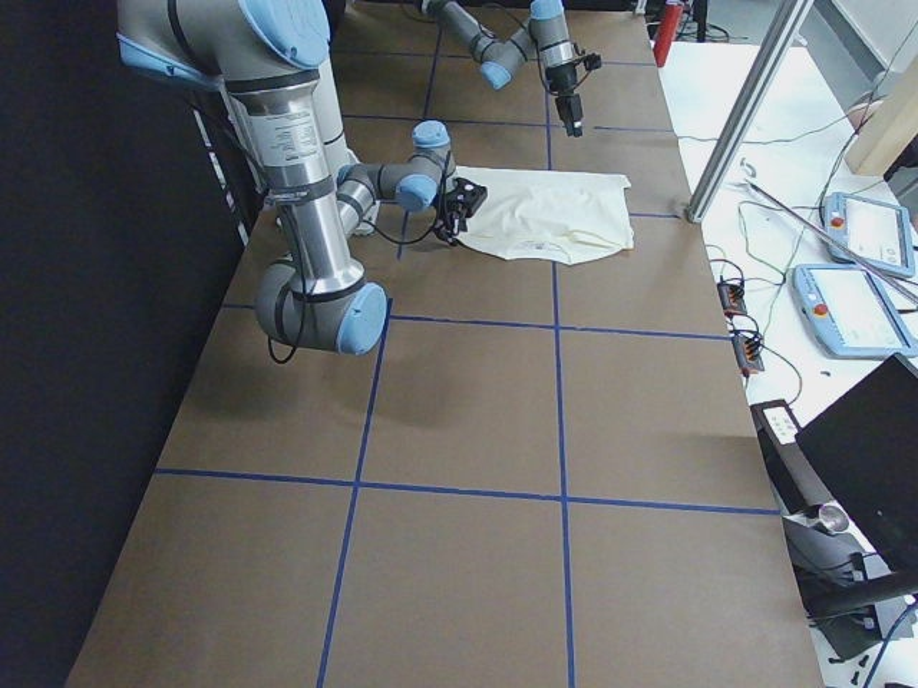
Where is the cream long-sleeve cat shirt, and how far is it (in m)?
(564, 217), 1.449 m
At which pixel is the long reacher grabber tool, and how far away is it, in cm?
(879, 273), 142.4 cm
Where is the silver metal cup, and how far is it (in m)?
(832, 518), 1.062 m
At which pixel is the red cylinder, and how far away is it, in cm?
(670, 22), 195.9 cm
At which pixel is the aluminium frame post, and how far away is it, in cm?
(769, 62), 107.1 cm
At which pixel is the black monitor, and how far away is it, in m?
(865, 443), 0.861 m
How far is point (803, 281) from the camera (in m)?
1.418
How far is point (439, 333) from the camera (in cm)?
122.5
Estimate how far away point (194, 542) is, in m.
0.958
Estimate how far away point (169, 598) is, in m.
0.909
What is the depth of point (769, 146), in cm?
180.4
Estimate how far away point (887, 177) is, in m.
1.727
